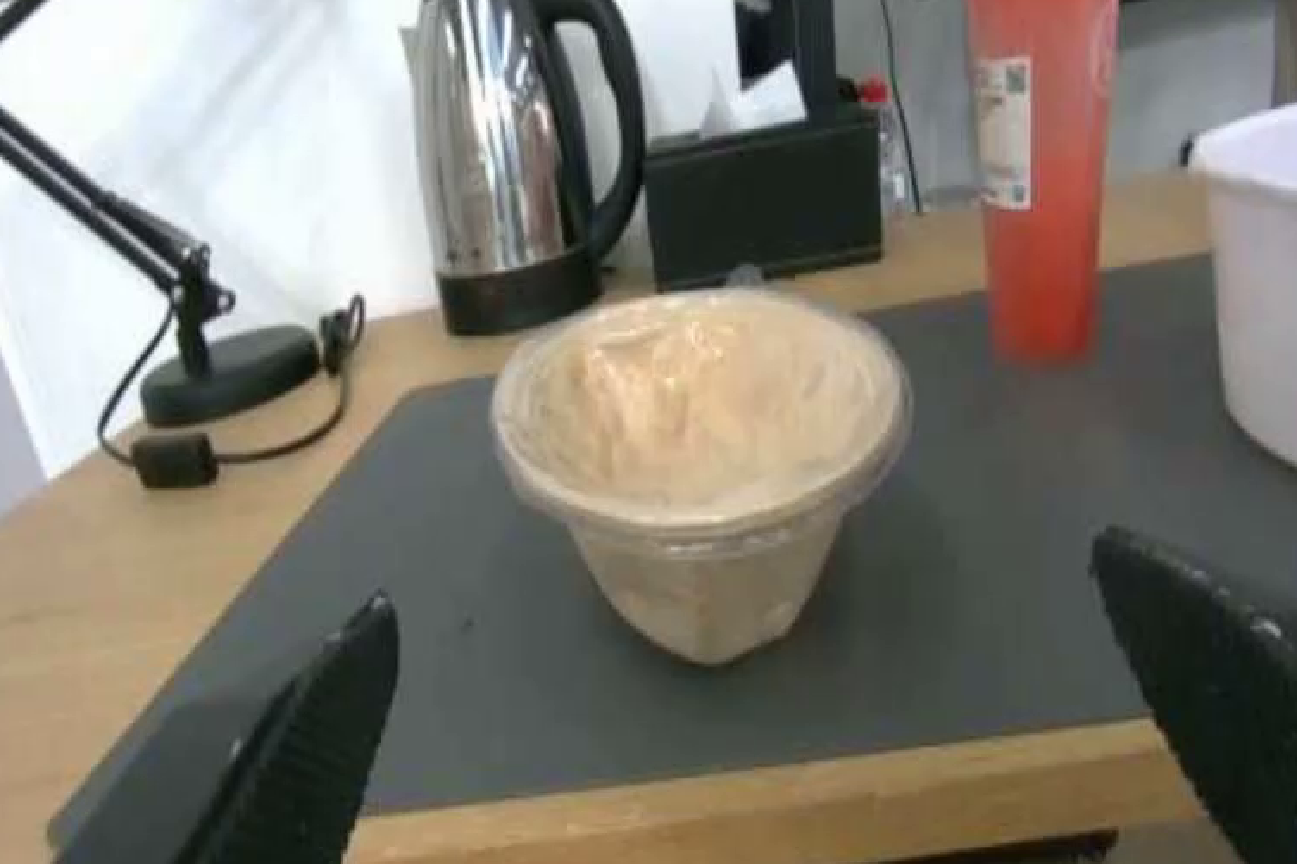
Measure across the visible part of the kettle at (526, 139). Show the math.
Physical size ≈ 20.8 cm
Edges: (417, 145), (643, 134)
Apparent size = √((643 − 417)² + (145 − 134)²) = 226 px
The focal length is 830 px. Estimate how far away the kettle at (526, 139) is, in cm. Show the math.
Depth = focal length × physical size / apparent size = 830 × 20.8 / 226 = 76.4 cm
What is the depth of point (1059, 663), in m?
0.291
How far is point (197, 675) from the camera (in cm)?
35.7
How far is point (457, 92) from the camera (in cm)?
72.9
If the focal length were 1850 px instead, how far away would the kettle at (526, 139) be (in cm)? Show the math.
Depth = focal length × physical size / apparent size = 1850 × 20.8 / 226 = 170.3 cm
